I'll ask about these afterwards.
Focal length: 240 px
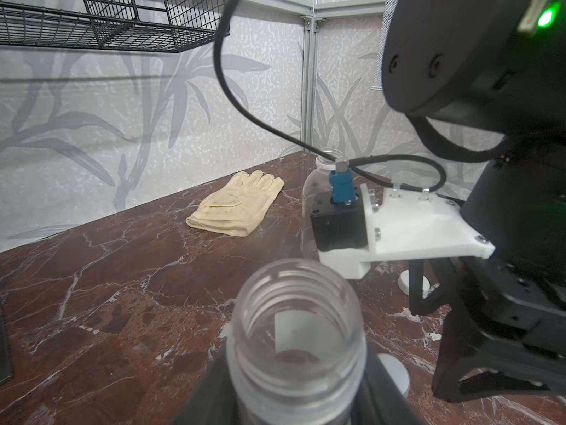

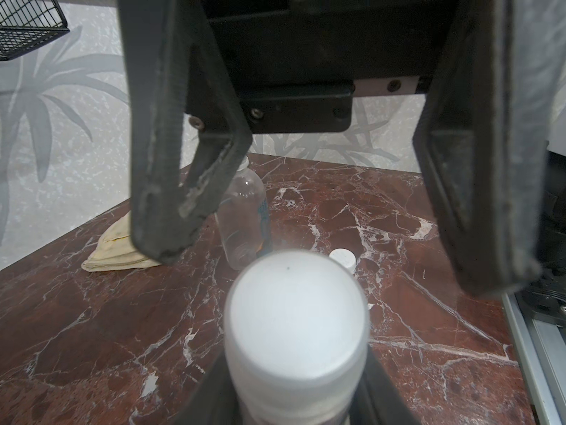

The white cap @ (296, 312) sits 6.1 centimetres from the camera.
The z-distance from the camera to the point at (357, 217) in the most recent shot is 44.0 centimetres.
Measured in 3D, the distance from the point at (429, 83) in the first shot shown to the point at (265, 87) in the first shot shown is 70.8 centimetres.
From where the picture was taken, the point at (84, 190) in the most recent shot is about 52.7 centimetres away.
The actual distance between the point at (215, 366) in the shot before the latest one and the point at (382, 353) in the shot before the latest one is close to 25.2 centimetres.
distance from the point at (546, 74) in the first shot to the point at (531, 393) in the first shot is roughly 15.0 centimetres
